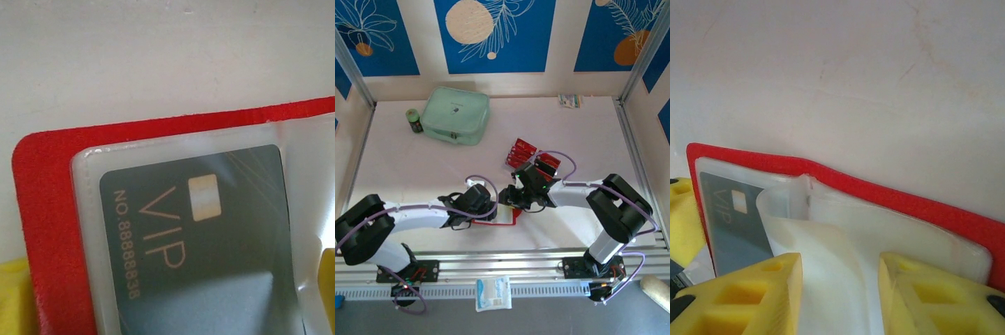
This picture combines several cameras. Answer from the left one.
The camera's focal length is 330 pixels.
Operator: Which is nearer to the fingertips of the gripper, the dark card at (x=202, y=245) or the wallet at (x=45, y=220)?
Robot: Looks like the dark card.
